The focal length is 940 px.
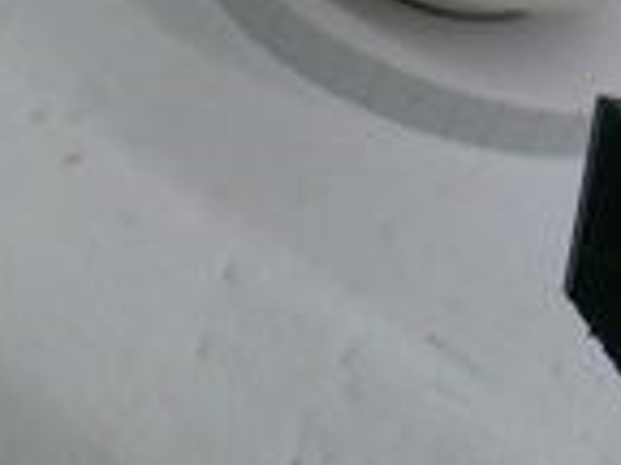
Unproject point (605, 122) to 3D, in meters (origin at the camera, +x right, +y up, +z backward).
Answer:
(0.032, 0.012, -0.108)

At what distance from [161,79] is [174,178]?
3.1 centimetres

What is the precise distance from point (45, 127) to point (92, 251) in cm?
3.5

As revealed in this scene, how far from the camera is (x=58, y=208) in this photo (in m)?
0.19

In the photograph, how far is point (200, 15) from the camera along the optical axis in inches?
9.41

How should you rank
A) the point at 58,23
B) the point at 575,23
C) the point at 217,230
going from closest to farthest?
the point at 217,230 < the point at 58,23 < the point at 575,23

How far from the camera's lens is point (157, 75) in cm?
22.0

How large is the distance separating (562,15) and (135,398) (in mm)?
166

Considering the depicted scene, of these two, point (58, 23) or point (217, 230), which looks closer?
point (217, 230)

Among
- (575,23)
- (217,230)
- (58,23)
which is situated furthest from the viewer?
(575,23)

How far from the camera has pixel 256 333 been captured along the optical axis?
18.3 centimetres

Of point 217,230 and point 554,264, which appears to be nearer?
point 217,230

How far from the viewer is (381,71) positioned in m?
0.23

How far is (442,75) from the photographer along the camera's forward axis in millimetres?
231

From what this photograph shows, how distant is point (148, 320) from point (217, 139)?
5.3 cm

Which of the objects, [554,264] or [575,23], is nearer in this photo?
[554,264]

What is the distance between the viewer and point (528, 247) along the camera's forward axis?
0.22 meters

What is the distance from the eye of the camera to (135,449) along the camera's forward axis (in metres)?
0.16

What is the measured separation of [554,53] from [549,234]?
0.05m

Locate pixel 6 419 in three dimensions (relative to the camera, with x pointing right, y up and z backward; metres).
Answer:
(-0.052, -0.032, -0.155)

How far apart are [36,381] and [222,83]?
3.67 inches

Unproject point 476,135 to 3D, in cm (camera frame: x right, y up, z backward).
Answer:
(3.9, 2.4, -23.7)

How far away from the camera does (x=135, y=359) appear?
0.561 ft
